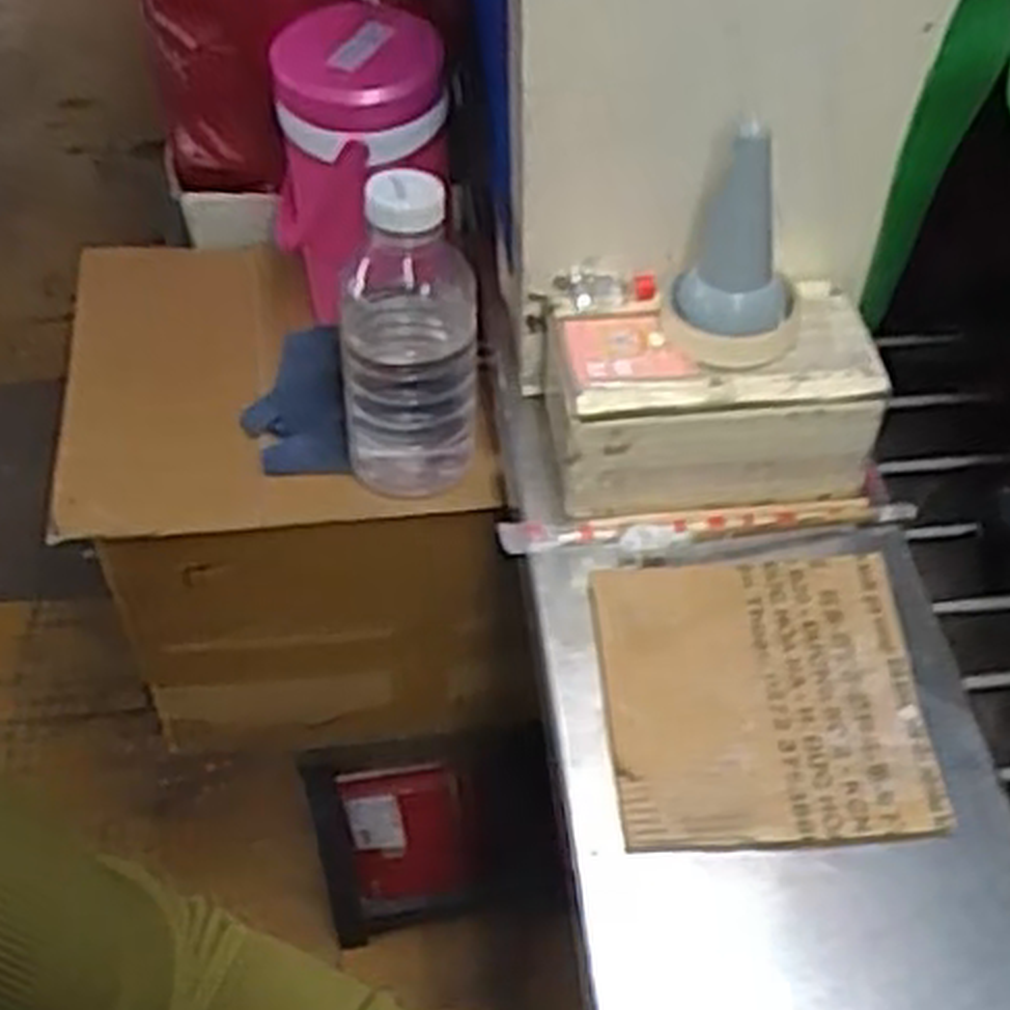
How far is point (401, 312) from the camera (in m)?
0.846
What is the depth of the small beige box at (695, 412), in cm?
82.3
